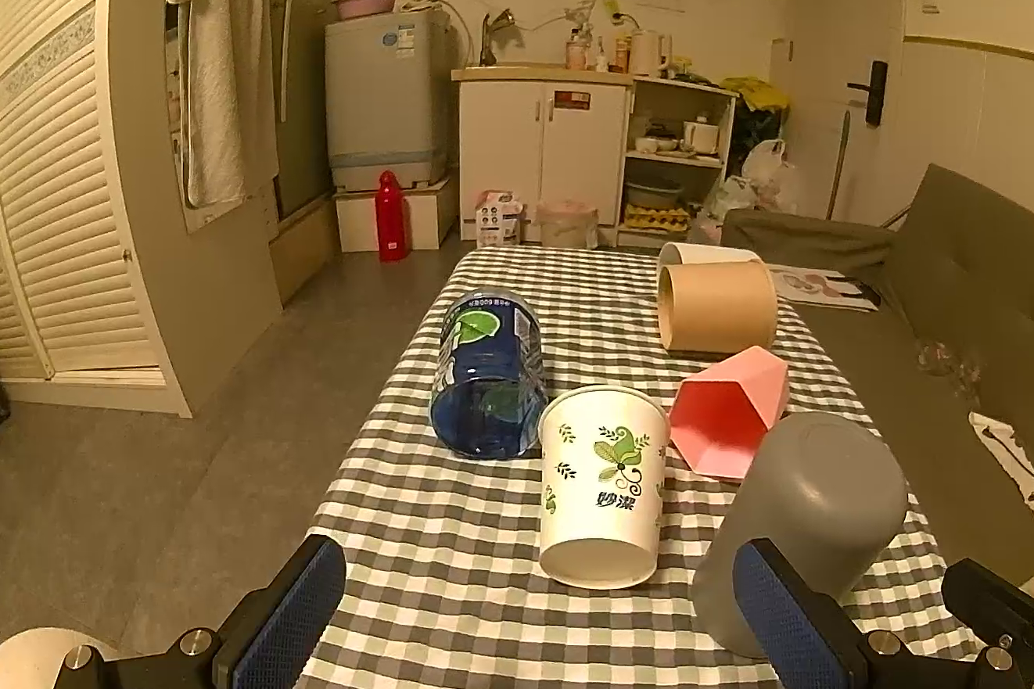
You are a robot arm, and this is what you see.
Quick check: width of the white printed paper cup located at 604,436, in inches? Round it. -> 2 in
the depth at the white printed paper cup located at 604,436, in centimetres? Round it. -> 22 cm
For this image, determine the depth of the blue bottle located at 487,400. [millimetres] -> 265 mm
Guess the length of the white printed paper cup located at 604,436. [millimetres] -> 98 mm
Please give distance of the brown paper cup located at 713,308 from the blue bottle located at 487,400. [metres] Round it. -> 0.20 m
